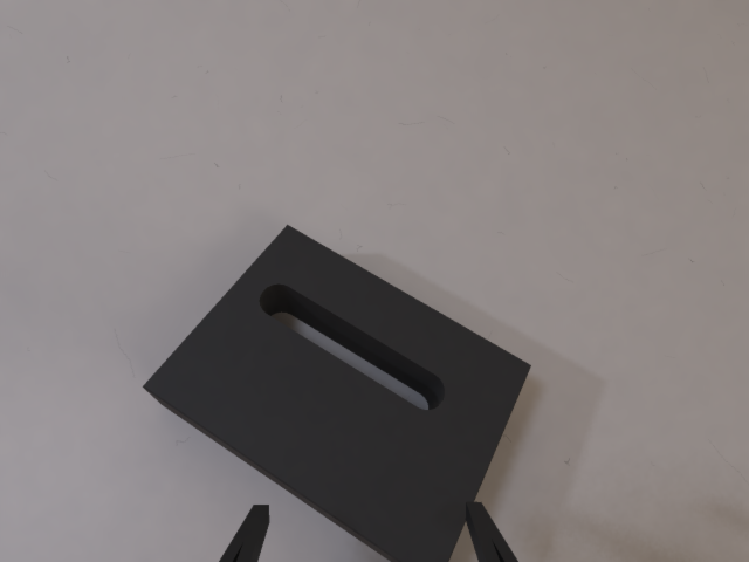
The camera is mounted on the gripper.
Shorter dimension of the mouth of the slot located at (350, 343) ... 0.013m
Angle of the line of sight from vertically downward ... 30 deg
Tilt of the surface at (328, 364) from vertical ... 90 deg
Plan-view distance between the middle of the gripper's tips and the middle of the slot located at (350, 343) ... 0.054m
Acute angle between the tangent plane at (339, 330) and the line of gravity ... 0 deg
